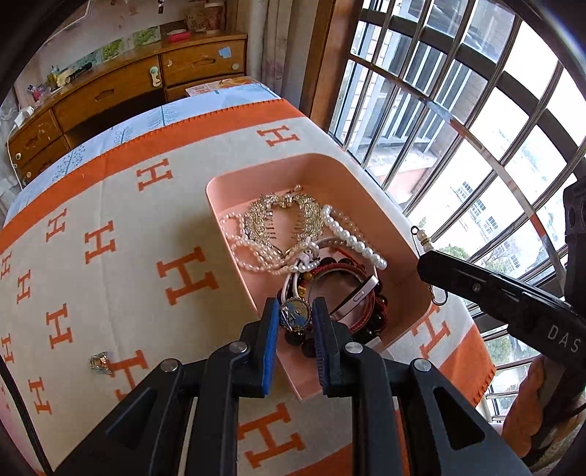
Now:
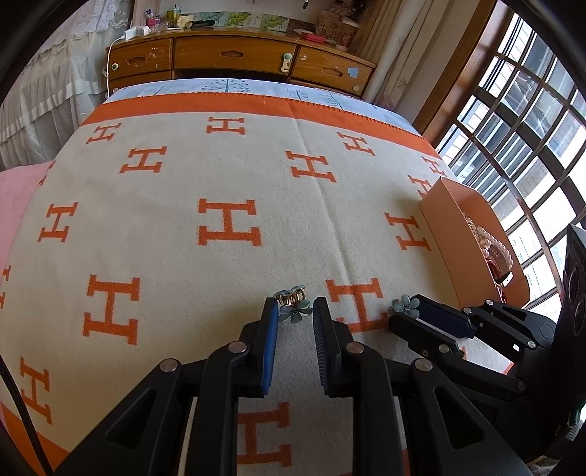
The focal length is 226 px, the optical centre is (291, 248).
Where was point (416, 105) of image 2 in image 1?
[303, 56]
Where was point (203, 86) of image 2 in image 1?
[54, 175]
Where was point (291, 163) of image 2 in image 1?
[86, 247]
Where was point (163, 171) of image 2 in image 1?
[32, 294]
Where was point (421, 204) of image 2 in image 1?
[213, 221]
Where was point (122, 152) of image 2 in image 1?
[16, 283]
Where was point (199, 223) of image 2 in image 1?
[49, 332]
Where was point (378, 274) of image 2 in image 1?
[142, 343]
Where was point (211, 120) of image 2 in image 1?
[49, 224]
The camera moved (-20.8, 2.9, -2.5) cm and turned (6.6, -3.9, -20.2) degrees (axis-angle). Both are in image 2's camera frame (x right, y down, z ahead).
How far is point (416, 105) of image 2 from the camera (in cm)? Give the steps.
Match in image 1: (303, 56)
Lens distortion: too large to triangulate
Depth by eye ≈ 68.9 cm
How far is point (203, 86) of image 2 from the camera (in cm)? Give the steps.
Match in image 1: (54, 175)
Lens distortion: too large to triangulate
Depth by eye ≈ 29.6 cm
